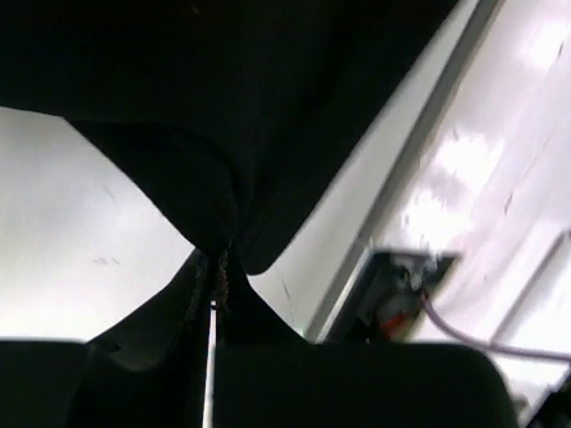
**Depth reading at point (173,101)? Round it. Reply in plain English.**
0.20 m, roughly.

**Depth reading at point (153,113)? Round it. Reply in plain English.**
Roughly 0.19 m from the viewpoint.

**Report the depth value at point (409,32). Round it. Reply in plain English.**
0.27 m, roughly.

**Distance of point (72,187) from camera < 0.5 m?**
Yes

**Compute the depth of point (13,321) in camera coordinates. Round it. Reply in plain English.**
Depth: 0.22 m.

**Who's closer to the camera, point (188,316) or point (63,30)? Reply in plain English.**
point (188,316)

